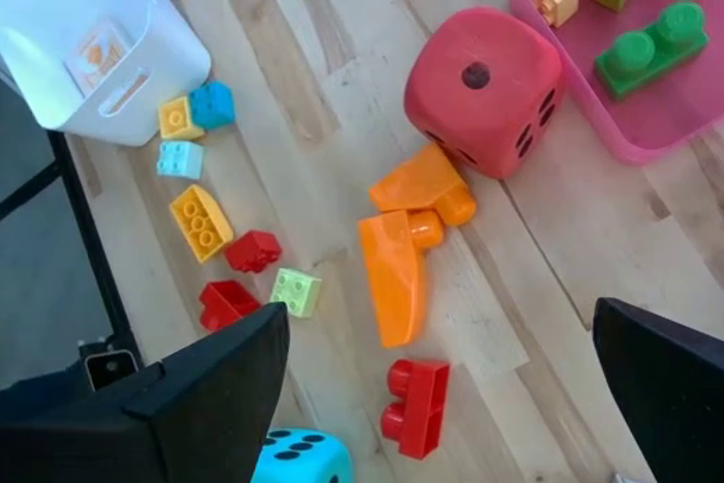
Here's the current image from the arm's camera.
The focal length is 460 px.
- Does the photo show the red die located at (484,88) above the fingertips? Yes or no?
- yes
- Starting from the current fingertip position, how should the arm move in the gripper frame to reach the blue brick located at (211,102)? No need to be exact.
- left: 19 cm, up: 4 cm, forward: 32 cm
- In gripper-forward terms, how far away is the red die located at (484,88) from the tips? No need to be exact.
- 19 cm
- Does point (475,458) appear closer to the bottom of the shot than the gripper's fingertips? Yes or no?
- yes
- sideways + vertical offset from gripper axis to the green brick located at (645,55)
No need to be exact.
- right: 14 cm, up: 7 cm
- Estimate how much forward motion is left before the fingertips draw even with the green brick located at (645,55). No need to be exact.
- 21 cm
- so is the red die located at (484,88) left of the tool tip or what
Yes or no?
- no
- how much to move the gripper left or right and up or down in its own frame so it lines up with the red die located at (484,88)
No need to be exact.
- right: 3 cm, up: 5 cm
